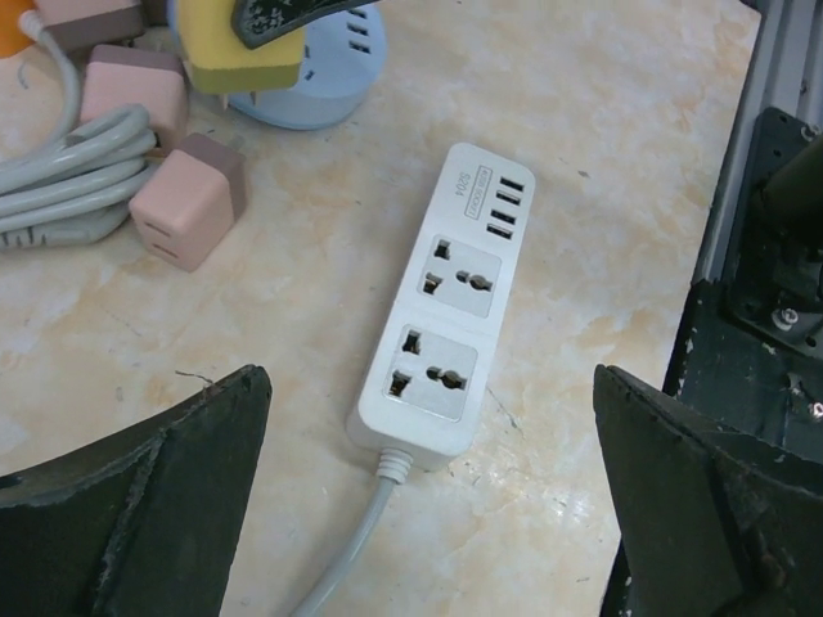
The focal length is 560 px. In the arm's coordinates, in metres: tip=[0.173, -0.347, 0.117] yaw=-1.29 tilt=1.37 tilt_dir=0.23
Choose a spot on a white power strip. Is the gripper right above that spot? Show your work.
White power strip: pixel (414, 414)
Where the gripper would land: (383, 454)
Offset right in the picture ≈ 0.009 m
Offset up in the picture ≈ 0.013 m
Picture right, in the arm's axes = (cos(yaw), sin(yaw)) = (cos(-1.29), sin(-1.29)) = (0.277, -0.961)
Picture up, in the arm's axes = (-sin(yaw), cos(yaw)) = (0.961, 0.277)
Move = offset right × picture right + offset up × picture up = 0.009 × (0.277, -0.961) + 0.013 × (0.961, 0.277) = (0.015, -0.005) m
Target = tip + move = (0.173, -0.347) + (0.015, -0.005) = (0.188, -0.352) m
Length of the move = √(0.015² + (-0.005)²) = 0.016 m
Lined up (within 0.02 m)? 0.016 < 0.02, so yes
